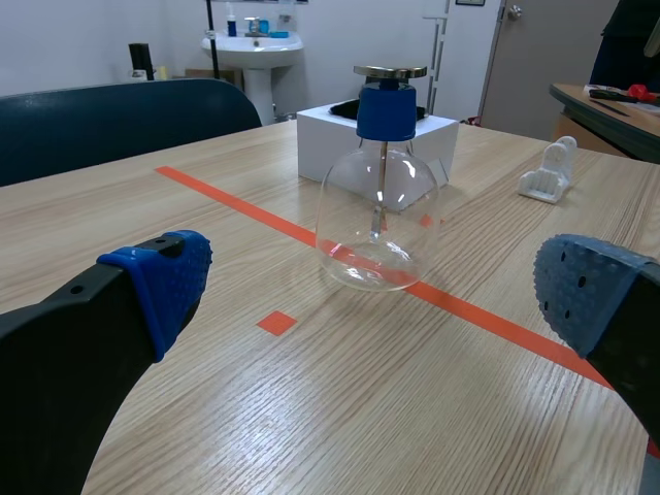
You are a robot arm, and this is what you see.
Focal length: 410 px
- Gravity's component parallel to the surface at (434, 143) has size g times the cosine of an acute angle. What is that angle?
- 1°
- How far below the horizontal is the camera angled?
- 31°
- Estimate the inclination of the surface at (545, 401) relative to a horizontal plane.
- 0°
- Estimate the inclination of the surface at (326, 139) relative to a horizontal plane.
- 90°
